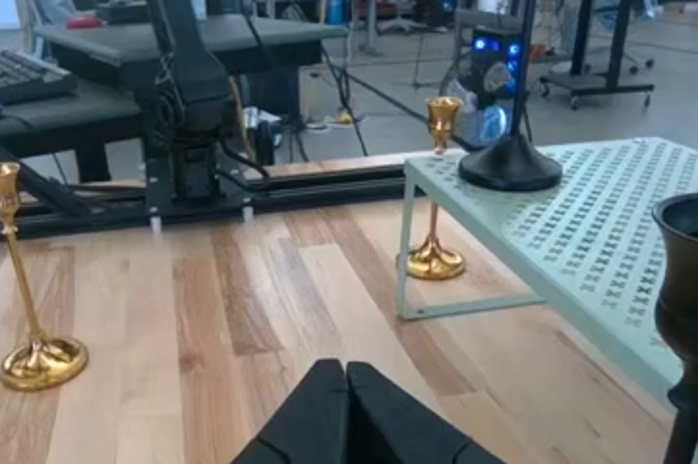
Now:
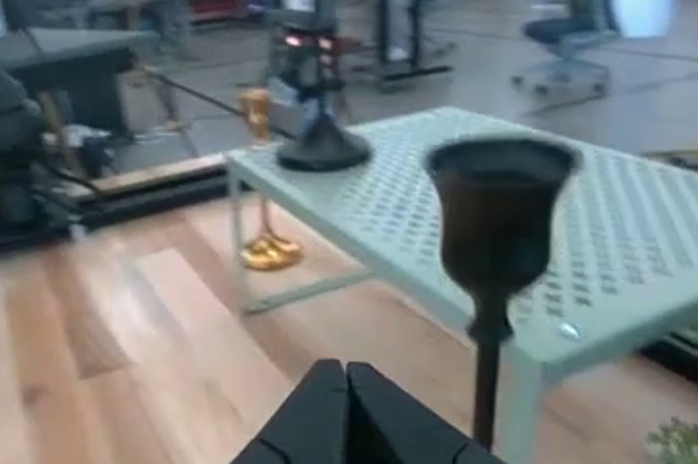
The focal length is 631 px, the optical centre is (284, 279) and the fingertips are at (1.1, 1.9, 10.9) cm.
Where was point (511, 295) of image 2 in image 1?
out of view
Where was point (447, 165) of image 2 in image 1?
[681, 218]
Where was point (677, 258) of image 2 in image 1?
out of view
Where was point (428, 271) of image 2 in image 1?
[612, 314]
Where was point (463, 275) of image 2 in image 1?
[682, 342]
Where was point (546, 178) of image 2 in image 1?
out of view
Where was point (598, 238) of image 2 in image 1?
out of view
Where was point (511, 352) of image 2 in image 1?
out of view
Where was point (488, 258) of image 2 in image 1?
out of view
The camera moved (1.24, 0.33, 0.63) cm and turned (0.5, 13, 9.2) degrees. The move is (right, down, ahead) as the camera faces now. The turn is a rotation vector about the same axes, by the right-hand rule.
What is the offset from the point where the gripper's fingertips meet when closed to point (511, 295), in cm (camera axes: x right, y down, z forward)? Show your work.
Match in image 1: out of view, so can't triangulate
Estimated depth ~ 14.0 cm
Right of the camera = (x - centre x) * depth / focal length = (511 - 284) * 14.0 / 631 = 5.0 cm
Down from the camera = (y - centre y) * depth / focal length = (295 - 279) * 14.0 / 631 = 0.4 cm
From the fingertips = (right, down, depth) - fingertips = (5.0, 0.4, 14.0) - (1.1, 1.9, 10.9) = (3.9, -1.5, 3.1) cm
If I closed now, would that point be between the fingertips? no
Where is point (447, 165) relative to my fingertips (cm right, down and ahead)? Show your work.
Match in image 1: (681, 218)
Lens distortion: small
Without the rotation = (681, 218) rotated by (-0.5, -13, -9.2) degrees = (491, 184)
Disparity in x = 491 - 447 = 44 px
Pixels from centre = 491 - 284 = 207 px
Depth = (focal length * move right - pixels from centre * move ahead) / disparity = (631 * 1.24 - 207 * 0.63) / 44 = (782.44 - 130.41) / 44 = 652.03 / 44 = 14.8 cm
Right of the camera = (x - centre x) * depth / focal length = (447 - 284) * 14.8 / 631 = 3.8 cm
Down from the camera = (y - centre y) * depth / focal length = (165 - 279) * 14.8 / 631 = -2.7 cm
From the fingertips = (right, down, depth) - fingertips = (3.8, -2.7, 14.8) - (1.1, 1.9, 10.9) = (2.7, -4.6, 3.9) cm
If I closed now, would that point be between the fingertips? no
